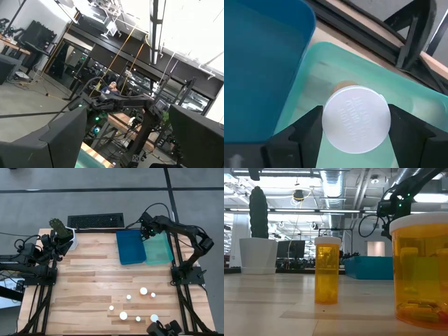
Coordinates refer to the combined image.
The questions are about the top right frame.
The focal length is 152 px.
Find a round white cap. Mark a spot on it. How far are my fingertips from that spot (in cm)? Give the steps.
Where the fingertips would meet: pixel (350, 110), depth ≈ 10.9 cm
Round white cap: pixel (329, 122), depth ≈ 9.6 cm
Forward = object depth − fingertip depth = 9.6 − 10.9 = -1.3 cm
Right of the fingertips ≈ -1.4 cm
Down from the fingertips ≈ 0.6 cm
Straight-line distance = √(forward² + right² + down²) = √((-1.3)² + (-1.4)² + 0.6²) = 2.0 cm
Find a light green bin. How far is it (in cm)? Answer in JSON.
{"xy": [408, 97], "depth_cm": 22.8}
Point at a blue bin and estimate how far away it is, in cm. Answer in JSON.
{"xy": [239, 60], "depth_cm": 18.2}
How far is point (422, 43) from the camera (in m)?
0.188
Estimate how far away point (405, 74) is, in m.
0.221
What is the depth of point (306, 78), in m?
0.198
